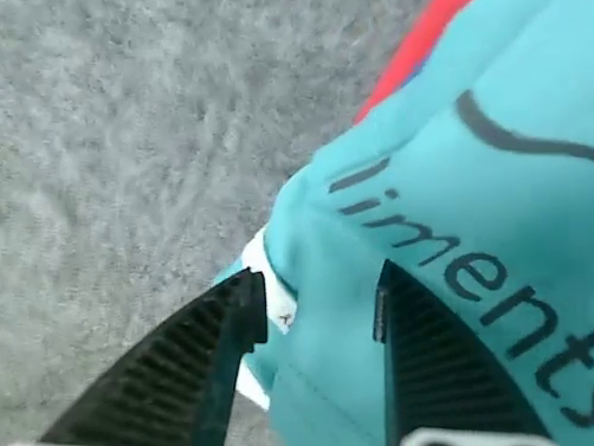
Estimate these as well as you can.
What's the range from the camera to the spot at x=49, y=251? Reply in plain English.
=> 19.2 cm from the camera.
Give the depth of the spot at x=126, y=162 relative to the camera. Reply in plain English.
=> Depth: 17.3 cm.
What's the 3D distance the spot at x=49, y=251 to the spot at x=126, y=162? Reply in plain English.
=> About 4.8 cm, straight-line.
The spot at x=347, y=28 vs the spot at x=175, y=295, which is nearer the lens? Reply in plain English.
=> the spot at x=347, y=28
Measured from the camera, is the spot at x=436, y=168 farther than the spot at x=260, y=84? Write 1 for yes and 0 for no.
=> 0
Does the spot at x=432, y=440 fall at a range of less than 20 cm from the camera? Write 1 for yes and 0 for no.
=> 1
